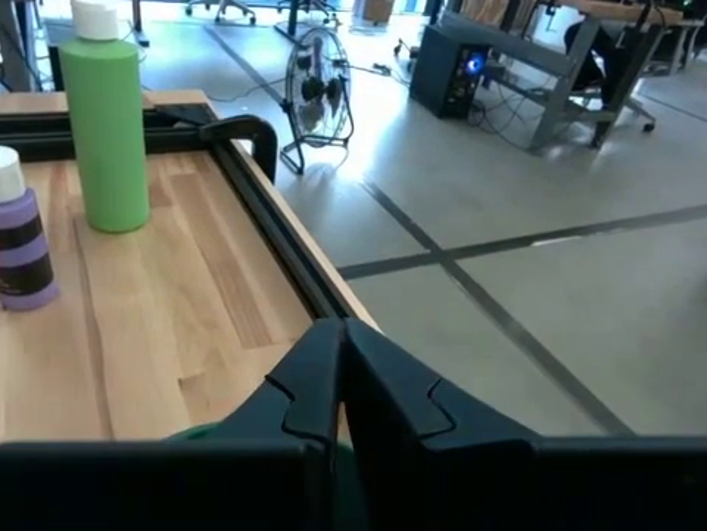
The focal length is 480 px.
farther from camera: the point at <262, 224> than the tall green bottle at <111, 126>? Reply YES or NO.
YES.
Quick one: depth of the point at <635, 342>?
1.8 metres.
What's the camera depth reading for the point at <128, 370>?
0.3 metres.
